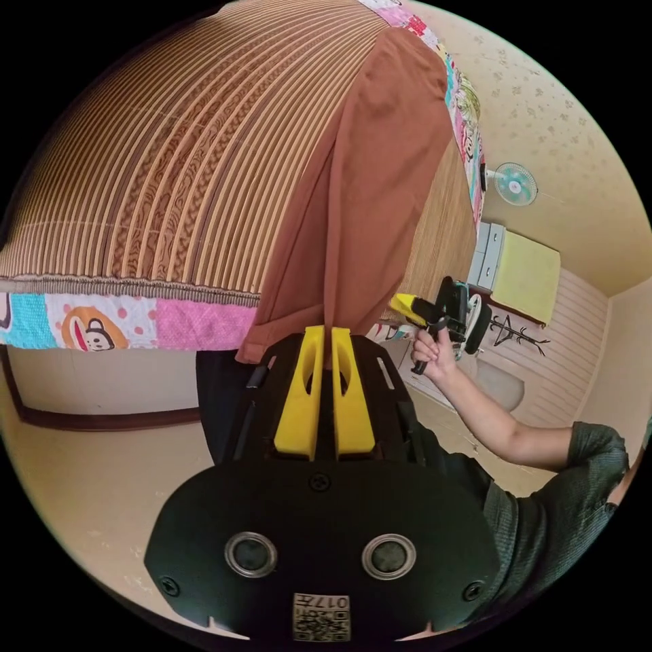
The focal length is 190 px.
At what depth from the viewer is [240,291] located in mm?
203

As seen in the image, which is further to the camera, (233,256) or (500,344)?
(500,344)

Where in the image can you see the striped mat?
(169, 170)

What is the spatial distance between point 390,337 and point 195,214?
540 mm

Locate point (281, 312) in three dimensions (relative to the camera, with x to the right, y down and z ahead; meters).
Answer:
(-0.058, -0.025, 0.232)

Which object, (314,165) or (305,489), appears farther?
(314,165)

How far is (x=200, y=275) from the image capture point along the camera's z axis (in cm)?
16.3

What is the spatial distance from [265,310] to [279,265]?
5.6cm

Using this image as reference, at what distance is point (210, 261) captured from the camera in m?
0.17

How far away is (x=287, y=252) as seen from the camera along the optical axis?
210mm

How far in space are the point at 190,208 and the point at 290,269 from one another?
0.13m

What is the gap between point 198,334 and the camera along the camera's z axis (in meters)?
0.19

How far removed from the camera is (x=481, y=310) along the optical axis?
993 millimetres

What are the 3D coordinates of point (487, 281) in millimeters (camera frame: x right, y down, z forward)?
(1958, -625, 1818)

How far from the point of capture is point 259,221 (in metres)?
0.18

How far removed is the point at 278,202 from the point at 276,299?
11.7 centimetres

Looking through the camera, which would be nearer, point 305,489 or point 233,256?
point 305,489

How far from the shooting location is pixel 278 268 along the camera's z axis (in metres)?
0.21
